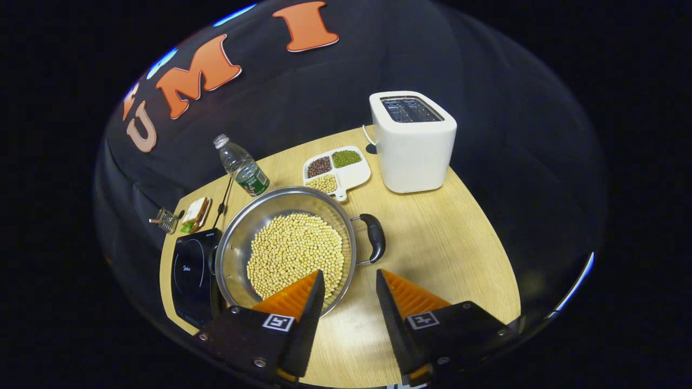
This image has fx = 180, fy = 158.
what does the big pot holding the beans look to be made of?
Shiny metal, likely stainless steel
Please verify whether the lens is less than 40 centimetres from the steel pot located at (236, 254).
Yes
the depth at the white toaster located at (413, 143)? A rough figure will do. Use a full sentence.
The white toaster located at (413, 143) has a depth from the camera of 24 centimetres.
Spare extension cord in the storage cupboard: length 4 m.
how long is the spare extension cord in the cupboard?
The spare extension cord is 4 m long.
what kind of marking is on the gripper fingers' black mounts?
Black and white square fiducial tags
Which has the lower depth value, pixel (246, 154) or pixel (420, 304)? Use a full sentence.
Of pixel (420, 304) and pixel (246, 154), the one nearer the lens is pixel (420, 304).
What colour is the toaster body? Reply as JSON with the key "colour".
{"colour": "white"}
